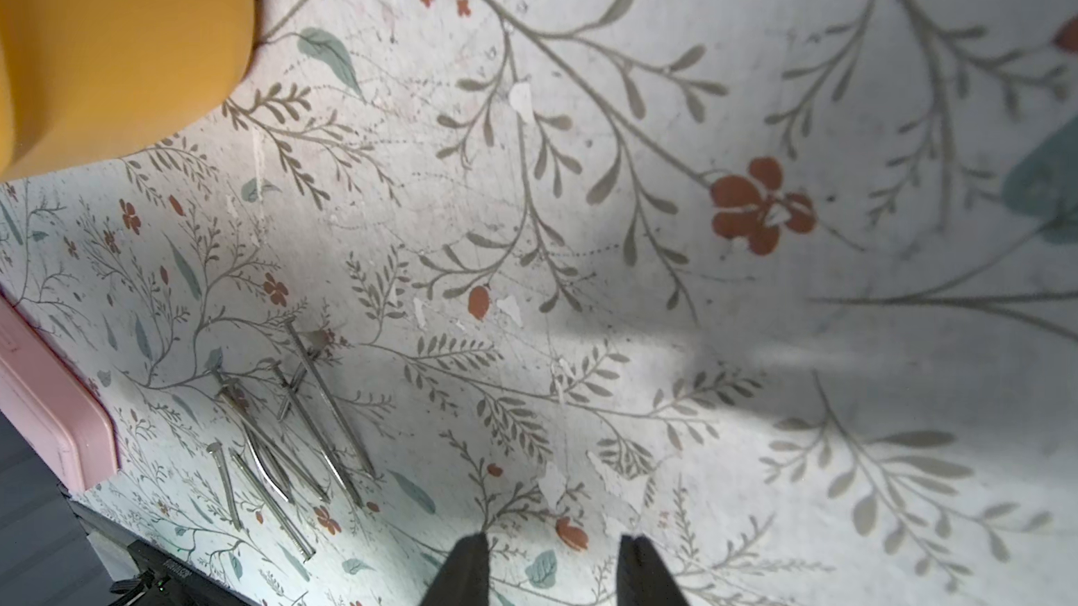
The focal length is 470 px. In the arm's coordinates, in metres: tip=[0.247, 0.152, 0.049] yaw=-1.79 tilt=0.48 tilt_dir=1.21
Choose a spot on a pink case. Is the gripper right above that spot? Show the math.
Pink case: pixel (57, 414)
Going straight down, the gripper lands at: (633, 434)
Offset right in the picture: about -0.415 m
Offset up in the picture: about -0.122 m, after correcting for the viewing angle (in raw pixels, the point is above the landing spot)
Picture right, in the arm's axes = (cos(yaw), sin(yaw)) = (cos(-1.79), sin(-1.79)) = (-0.217, -0.976)
Picture up, in the arm's axes = (-sin(yaw), cos(yaw)) = (0.976, -0.217)
Move = offset right * picture right + offset up * picture up = -0.415 * (-0.217, -0.976) + (-0.122) * (0.976, -0.217) = (-0.029, 0.432) m
New position = tip + move = (0.247, 0.152) + (-0.029, 0.432) = (0.218, 0.584) m
Distance to move = sqrt((-0.029)^2 + 0.432^2) = 0.433 m
Lined up (within 0.02 m)? 0.433 >= 0.02, so no
